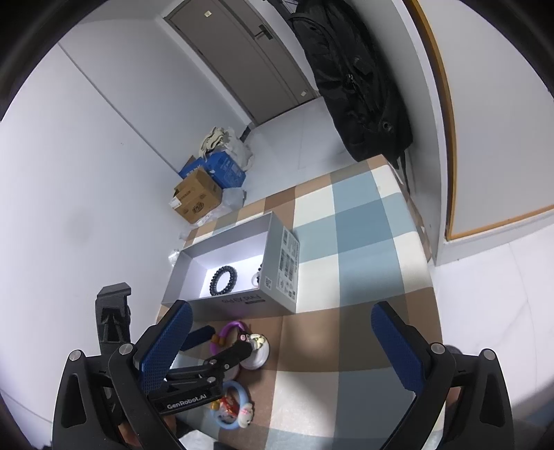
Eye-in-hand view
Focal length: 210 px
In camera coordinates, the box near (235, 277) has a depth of 29.9 cm.
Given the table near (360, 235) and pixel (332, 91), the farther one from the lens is pixel (332, 91).
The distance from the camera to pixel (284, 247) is 23.6 cm.
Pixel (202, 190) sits 115.0 cm from the camera.
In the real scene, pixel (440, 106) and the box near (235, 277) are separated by 39.7 cm, point to point.
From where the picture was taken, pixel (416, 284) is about 16.2 cm away.
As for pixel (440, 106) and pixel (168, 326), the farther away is pixel (440, 106).
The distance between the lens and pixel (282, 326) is 21.6 cm.
